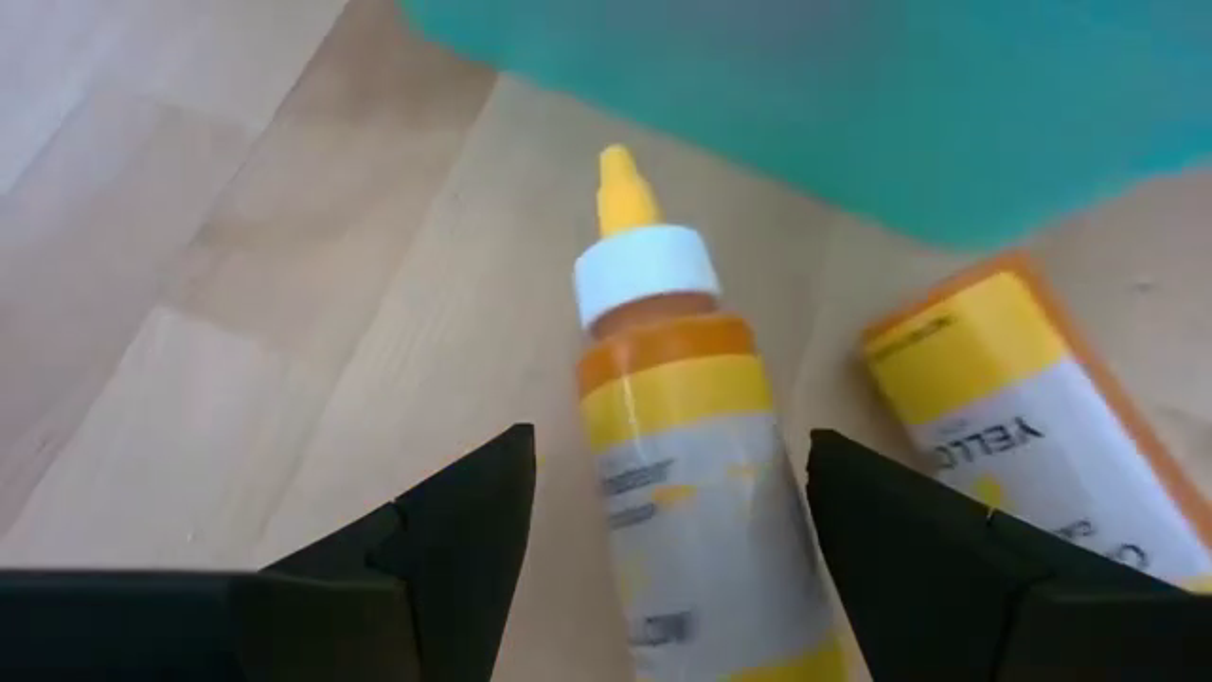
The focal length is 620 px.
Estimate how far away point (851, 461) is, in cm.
9.1
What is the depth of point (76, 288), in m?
0.140
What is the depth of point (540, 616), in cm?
12.1
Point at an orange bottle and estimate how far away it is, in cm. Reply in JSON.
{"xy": [716, 571], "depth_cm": 8.8}
